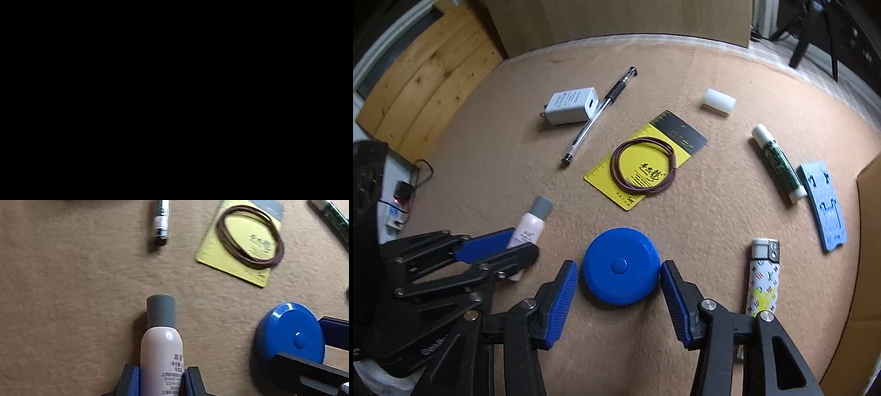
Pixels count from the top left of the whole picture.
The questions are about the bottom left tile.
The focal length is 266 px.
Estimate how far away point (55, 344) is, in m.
0.125
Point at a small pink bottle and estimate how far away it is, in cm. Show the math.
Position in the image: (162, 375)
Endpoints: (139, 369), (184, 370)
Size in pixels = √((184 − 139)² + (370 − 369)²) = 45 px
Actual size ≈ 2.0 cm
Depth = focal length × actual size / size in pixels = 266 × 2.0 / 45 = 11.8 cm
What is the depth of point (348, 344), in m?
0.136
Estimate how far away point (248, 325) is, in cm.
15.2
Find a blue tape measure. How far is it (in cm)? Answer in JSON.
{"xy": [289, 336], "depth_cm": 14.0}
